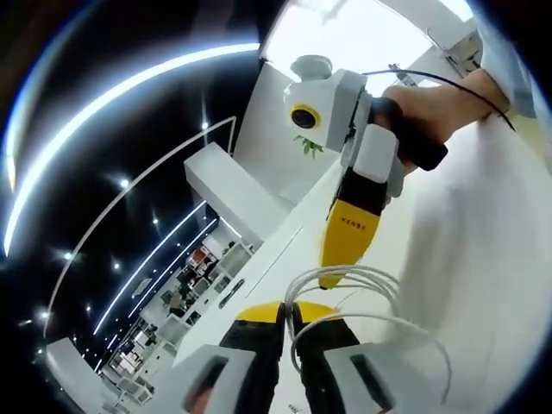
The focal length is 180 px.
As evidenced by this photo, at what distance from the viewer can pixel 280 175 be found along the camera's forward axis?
3.556 meters

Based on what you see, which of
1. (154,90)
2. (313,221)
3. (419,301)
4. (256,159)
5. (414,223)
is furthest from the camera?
(256,159)

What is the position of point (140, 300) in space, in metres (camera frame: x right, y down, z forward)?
(-4.397, 2.533, 3.803)

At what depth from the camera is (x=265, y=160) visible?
3.531 m

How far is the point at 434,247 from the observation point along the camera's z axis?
12.1 cm

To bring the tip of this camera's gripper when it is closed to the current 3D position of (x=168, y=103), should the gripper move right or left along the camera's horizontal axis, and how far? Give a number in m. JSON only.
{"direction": "left", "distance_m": 1.536}

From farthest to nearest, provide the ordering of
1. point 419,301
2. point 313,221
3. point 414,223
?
1. point 313,221
2. point 414,223
3. point 419,301

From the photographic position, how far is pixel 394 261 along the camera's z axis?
0.158 meters

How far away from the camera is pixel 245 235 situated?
3104 mm

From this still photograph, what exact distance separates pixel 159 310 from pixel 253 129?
215.08 inches

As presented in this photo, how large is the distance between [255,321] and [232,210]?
2836 mm

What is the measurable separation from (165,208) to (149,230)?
29.34 inches

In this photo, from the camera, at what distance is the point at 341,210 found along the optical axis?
10.6cm

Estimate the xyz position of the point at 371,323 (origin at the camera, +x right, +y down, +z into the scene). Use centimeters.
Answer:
(7.4, 9.1, 12.3)

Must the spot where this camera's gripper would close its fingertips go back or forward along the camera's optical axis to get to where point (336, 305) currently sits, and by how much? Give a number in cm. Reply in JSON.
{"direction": "forward", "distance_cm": 6.0}

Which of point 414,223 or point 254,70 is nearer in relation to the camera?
point 414,223

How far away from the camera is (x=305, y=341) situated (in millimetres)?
64

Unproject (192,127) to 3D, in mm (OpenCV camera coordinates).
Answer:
(-1487, -1459, 2421)

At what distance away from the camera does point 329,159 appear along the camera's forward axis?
268.8 cm

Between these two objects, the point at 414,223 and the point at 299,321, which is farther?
the point at 414,223

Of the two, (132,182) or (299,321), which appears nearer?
(299,321)

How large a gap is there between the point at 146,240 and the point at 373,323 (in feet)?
16.318

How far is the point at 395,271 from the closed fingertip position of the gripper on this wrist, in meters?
0.113

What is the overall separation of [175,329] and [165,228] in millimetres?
3023

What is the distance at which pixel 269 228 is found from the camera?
2.944m

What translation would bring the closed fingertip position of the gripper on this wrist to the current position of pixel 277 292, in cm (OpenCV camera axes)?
(-1.3, 11.0, 24.2)

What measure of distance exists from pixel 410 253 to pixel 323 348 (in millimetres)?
141
